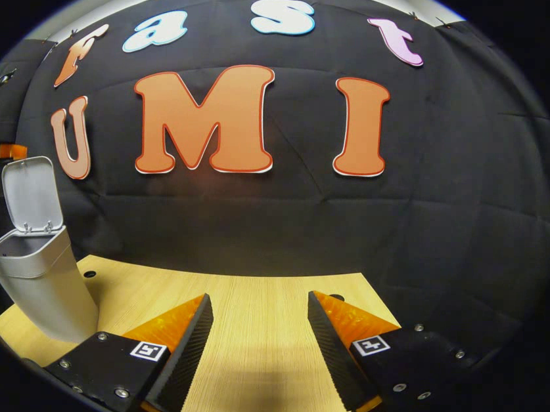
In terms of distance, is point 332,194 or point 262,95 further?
point 332,194

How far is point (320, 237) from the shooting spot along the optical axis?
62.4 centimetres

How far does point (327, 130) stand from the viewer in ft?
1.68

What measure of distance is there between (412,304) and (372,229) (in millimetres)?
618

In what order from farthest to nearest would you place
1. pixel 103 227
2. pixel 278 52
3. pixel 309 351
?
pixel 103 227
pixel 278 52
pixel 309 351

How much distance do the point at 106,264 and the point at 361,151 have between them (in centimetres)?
100.6

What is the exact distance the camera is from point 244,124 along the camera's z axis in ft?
1.59

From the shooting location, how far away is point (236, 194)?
0.56 m

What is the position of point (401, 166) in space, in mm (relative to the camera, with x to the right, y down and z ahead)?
(398, -138, 561)

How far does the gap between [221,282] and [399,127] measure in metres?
0.80

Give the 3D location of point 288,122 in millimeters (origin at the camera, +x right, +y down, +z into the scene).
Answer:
(38, -242, 499)

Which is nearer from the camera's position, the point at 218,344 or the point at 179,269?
the point at 218,344

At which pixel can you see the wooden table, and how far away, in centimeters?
(251, 330), 42.6 centimeters

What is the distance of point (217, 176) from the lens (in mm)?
532

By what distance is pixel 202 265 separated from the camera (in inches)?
25.23

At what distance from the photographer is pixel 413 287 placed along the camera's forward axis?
0.74 m

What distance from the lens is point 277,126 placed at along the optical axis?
1.640 ft

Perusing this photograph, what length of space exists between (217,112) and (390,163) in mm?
518
